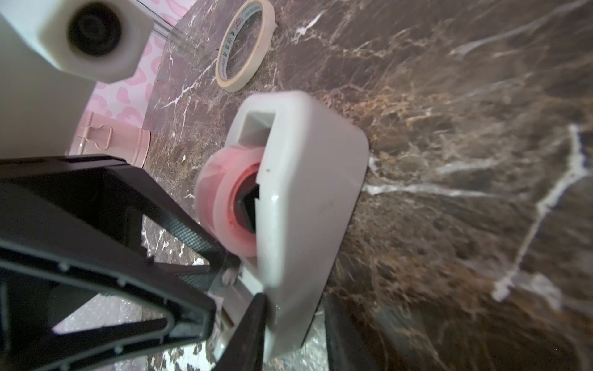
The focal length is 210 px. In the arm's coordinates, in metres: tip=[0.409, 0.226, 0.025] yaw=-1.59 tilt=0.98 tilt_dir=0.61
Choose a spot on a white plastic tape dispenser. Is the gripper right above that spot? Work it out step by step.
White plastic tape dispenser: pixel (308, 180)
Spot straight below the gripper: (295, 304)
Offset right in the picture ≈ 0.022 m
Offset up in the picture ≈ 0.047 m
Picture right, in the arm's axes = (cos(yaw), sin(yaw)) = (cos(-1.59), sin(-1.59)) = (-0.019, -1.000)
Picture up, in the arm's axes = (-sin(yaw), cos(yaw)) = (1.000, -0.019)
Move = offset right × picture right + offset up × picture up = 0.022 × (-0.019, -1.000) + 0.047 × (1.000, -0.019) = (0.047, -0.023) m
New position = tip + move = (0.409, 0.226) + (0.047, -0.023) = (0.456, 0.203) m
Length of the move = √(0.047² + (-0.023)²) = 0.052 m
Lined up (within 0.02 m)? 0.052 ≥ 0.02, so no
